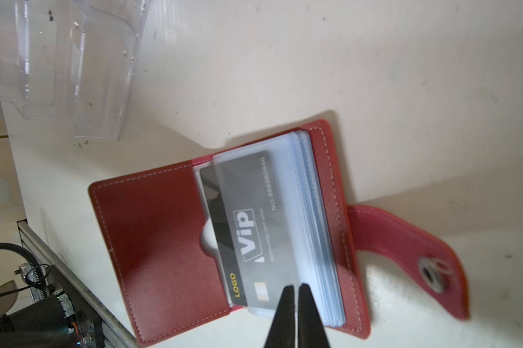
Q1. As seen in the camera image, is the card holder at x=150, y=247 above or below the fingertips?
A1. above

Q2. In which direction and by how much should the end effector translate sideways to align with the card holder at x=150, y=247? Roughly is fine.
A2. 10 cm left

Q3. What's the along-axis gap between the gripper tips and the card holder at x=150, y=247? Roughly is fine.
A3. approx. 5 cm

